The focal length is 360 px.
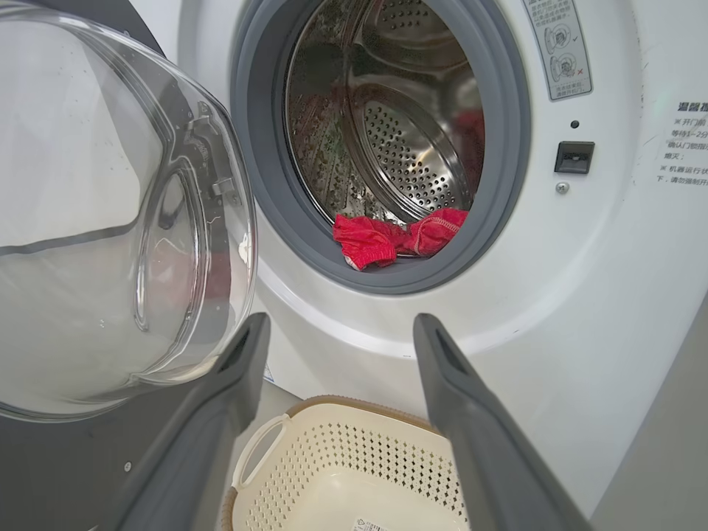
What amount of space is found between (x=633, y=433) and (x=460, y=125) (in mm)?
540

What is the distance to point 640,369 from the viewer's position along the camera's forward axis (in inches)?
11.81

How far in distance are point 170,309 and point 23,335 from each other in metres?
0.096

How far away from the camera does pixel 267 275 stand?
1.821 ft

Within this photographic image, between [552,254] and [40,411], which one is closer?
[40,411]

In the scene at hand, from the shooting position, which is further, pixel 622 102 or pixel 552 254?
pixel 552 254

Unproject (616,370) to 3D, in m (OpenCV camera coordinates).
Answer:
(0.223, 0.090, 0.312)

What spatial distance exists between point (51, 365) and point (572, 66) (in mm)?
389

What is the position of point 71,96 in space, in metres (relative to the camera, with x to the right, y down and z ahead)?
(-0.178, -0.107, 0.219)

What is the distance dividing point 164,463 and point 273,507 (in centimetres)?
52.7

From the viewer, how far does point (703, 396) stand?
2.103 ft

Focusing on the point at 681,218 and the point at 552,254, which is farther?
the point at 552,254

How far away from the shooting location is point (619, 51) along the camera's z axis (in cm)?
23.6

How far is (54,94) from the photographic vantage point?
210 millimetres

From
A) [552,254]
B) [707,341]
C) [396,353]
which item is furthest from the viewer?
[707,341]

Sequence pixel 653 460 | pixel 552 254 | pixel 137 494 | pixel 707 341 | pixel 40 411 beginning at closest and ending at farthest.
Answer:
pixel 137 494
pixel 40 411
pixel 552 254
pixel 653 460
pixel 707 341

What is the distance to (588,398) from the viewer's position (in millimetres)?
338

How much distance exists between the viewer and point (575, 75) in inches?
10.20

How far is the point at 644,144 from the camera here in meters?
0.239

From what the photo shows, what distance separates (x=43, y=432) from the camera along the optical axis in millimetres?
216

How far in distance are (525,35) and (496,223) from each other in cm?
13.8

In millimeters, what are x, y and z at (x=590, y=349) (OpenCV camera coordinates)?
(202, 72, 317)

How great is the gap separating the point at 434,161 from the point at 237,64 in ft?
1.410
